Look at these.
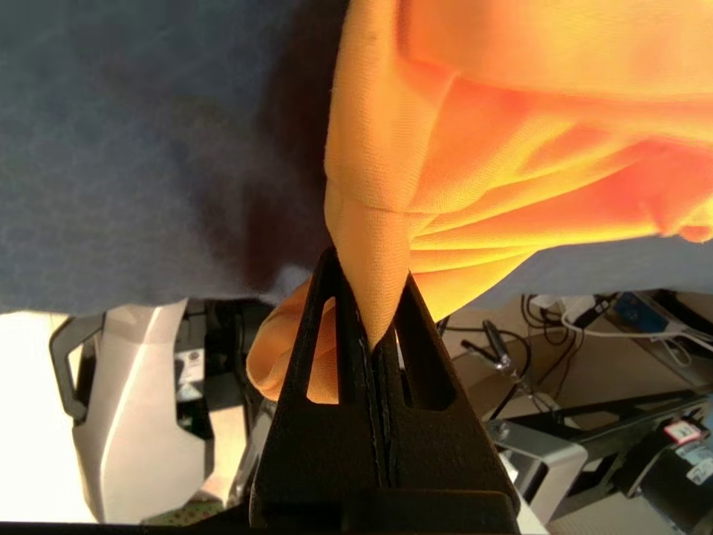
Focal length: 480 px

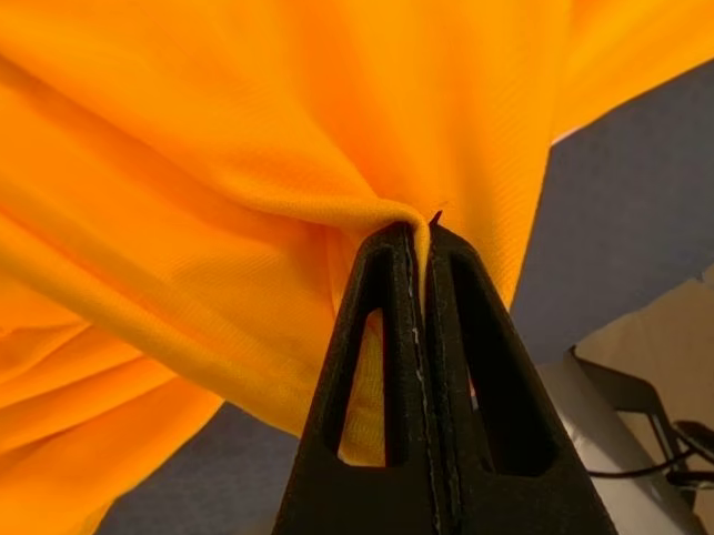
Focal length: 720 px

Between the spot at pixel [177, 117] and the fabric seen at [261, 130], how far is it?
0.6 inches
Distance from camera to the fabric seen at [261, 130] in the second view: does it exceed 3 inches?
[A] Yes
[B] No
A
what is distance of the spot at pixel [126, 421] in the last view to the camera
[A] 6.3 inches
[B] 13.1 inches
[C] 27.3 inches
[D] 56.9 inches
A
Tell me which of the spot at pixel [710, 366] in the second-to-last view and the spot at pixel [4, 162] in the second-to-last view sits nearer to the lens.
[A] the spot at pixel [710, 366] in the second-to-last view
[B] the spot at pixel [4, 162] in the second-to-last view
B
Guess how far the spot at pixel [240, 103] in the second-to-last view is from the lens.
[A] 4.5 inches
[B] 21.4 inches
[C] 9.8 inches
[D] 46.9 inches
A
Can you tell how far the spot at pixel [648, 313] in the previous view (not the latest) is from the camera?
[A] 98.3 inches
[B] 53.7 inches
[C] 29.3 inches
B
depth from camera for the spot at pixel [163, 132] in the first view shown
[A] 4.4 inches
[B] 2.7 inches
A
